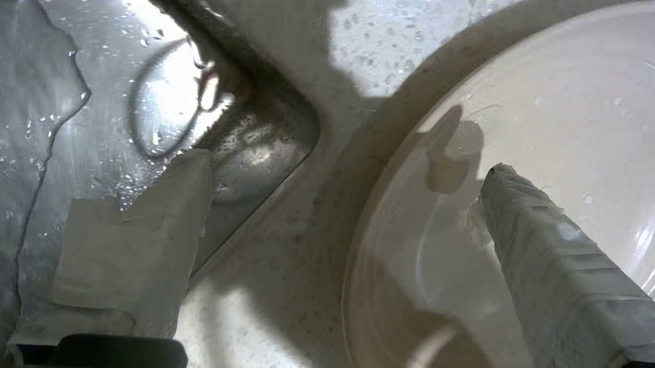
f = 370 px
Query: What is the true 3D distance from point column 330, row 57 to point column 499, row 64 (m)? Digits only.
Result: 0.061
Query: what depth is point column 292, row 360 at
Report lengths in m. Digits only.
Result: 0.172
Query: Estimate the real-world distance between point column 222, row 311 and point column 292, row 360. Report lengths in m. Digits only.
Result: 0.044
Query: What distance separates point column 422, row 209 from the camera (m)? Digits only.
Result: 0.153
Query: I'm wondering how far point column 422, row 209 is from point column 303, row 212. Report lengths in m. Digits only.
Result: 0.049
Query: please estimate depth for point column 330, row 57
Report lengths in m. Digits only.
Result: 0.135
Query: Give me the range from the camera to point column 303, row 212. Report lengths in m. Digits only.
Result: 0.150
Query: Along the viewing direction, how far away is point column 499, row 64 (m)? Digits only.
Result: 0.135
